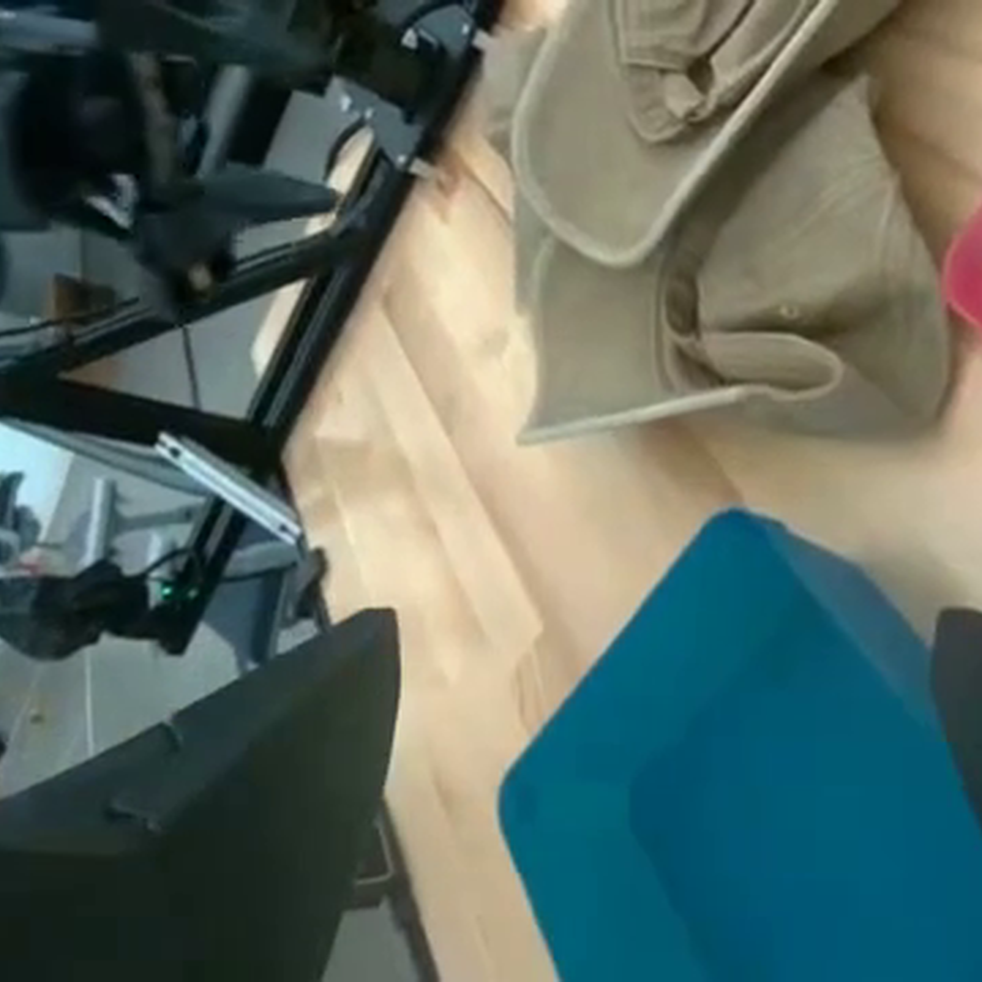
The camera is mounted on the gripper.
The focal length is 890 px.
> Is a small leftward camera yaw a good way to centre the blue tray at pixel <746, 841>?
No
> If this image were projected onto a see-through screen, is the blue tray at pixel <746, 841> on the right or left for viewers on the projector's side?
Right
